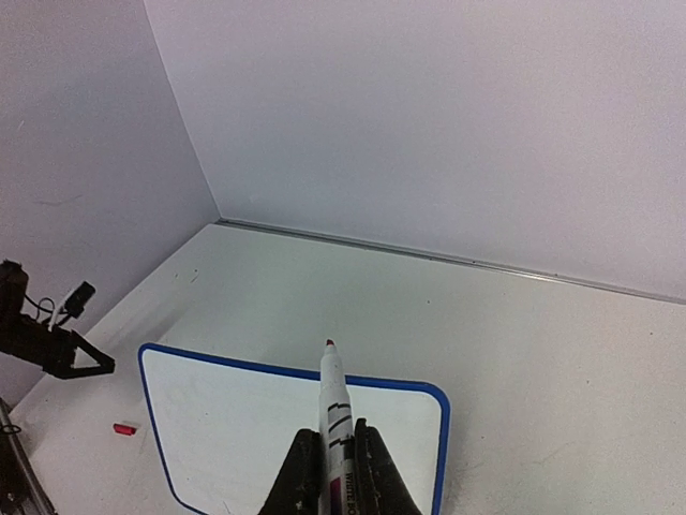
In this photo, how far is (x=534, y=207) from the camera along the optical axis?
516mm

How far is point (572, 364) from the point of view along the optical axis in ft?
1.335

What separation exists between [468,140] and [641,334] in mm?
393

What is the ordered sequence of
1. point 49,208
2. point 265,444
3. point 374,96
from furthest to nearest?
1. point 49,208
2. point 374,96
3. point 265,444

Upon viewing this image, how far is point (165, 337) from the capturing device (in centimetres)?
62.9

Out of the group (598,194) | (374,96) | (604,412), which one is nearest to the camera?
(604,412)

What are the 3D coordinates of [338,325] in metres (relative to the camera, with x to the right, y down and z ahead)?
(0.004, 0.104, 0.567)

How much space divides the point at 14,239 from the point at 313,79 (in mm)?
661

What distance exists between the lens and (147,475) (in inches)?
15.87

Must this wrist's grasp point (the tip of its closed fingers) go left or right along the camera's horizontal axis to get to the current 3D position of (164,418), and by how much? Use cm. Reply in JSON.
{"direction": "left", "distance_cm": 17.8}

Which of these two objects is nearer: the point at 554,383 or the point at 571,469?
the point at 571,469

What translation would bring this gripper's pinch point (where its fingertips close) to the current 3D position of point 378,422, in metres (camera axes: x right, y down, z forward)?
(0.029, 0.065, 0.150)

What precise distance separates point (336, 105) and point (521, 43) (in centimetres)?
32.5

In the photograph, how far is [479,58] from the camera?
1.399ft

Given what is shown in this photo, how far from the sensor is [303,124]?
2.176 feet

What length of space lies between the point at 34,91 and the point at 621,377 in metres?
1.097

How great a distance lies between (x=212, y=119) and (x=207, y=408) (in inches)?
26.96

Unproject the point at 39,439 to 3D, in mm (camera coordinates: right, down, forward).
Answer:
(-542, 330, 466)

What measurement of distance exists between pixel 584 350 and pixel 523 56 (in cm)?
40.2

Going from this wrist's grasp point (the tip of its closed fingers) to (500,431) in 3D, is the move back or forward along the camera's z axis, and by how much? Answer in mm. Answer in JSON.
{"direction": "forward", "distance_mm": 275}

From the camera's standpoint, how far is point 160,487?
1.269ft

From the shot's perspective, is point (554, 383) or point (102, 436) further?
point (102, 436)

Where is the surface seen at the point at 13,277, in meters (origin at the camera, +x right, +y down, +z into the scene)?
(-0.419, 0.025, 0.353)

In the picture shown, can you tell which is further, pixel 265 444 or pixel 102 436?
pixel 102 436

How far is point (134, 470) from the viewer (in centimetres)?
41.1

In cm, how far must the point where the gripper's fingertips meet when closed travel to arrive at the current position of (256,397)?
20.5

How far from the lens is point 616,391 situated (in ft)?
1.159
